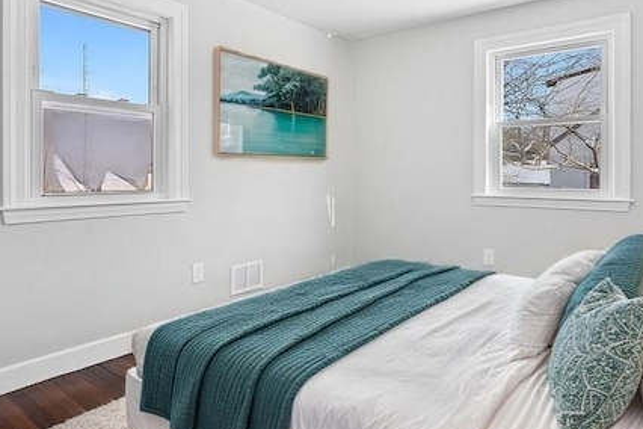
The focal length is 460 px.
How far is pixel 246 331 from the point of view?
1725mm

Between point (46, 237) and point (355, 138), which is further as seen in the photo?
point (355, 138)

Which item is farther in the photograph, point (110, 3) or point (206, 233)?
point (206, 233)

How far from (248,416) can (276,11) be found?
329cm

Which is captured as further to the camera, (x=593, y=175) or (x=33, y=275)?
(x=593, y=175)

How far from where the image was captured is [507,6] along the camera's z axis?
3591mm

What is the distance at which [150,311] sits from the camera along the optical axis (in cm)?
317

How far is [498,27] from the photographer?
3.68 m

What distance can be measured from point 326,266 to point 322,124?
1372 millimetres

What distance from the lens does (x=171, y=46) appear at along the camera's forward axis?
3131mm

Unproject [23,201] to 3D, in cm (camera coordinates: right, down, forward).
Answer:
(-159, -8, 254)

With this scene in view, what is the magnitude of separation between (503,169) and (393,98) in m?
1.23

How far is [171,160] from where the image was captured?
10.5ft

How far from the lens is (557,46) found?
3487 mm

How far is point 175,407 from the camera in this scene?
1.67 m

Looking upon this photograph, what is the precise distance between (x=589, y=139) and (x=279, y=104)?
2475 mm

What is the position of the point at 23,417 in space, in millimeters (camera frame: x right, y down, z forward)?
(-1408, 953, 2329)

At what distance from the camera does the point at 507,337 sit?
5.58 ft

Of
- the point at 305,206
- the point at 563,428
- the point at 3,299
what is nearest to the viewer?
the point at 563,428

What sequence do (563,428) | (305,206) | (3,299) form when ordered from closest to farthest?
(563,428), (3,299), (305,206)

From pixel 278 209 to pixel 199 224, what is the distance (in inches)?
31.9

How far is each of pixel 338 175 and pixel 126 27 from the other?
7.66ft

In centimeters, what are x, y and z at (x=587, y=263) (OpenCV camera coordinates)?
(105, 19, 181)
